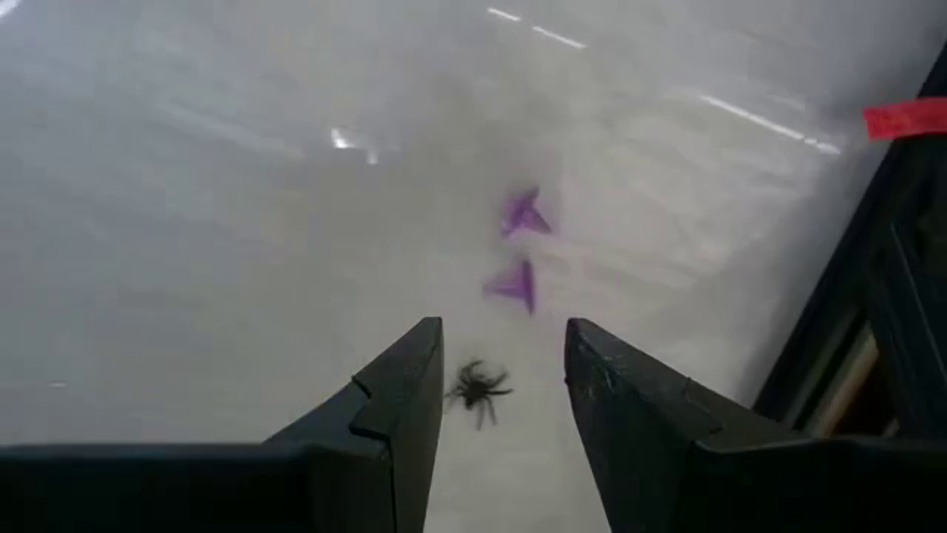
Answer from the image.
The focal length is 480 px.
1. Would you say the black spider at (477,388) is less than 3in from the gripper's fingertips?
No.
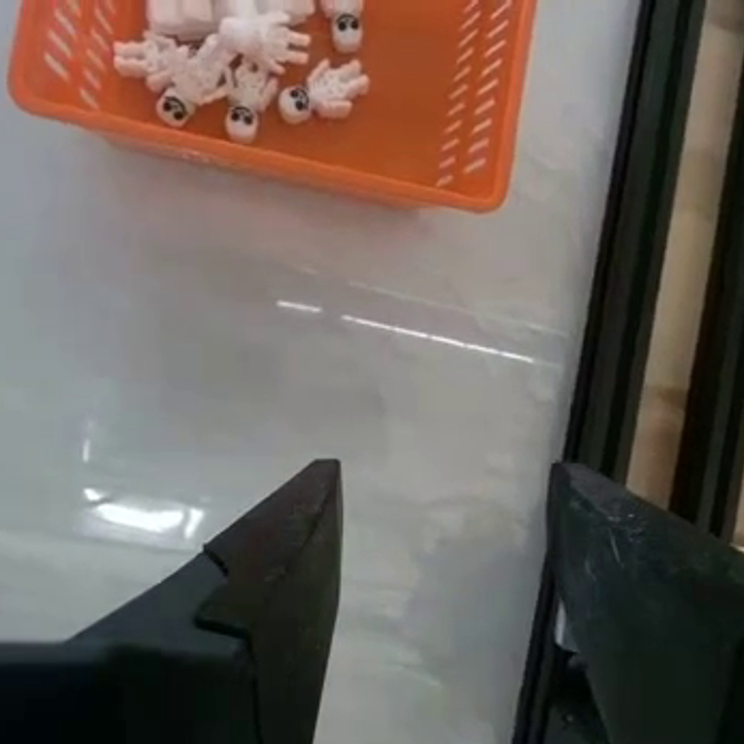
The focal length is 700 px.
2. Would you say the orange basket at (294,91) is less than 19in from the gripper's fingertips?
Yes.
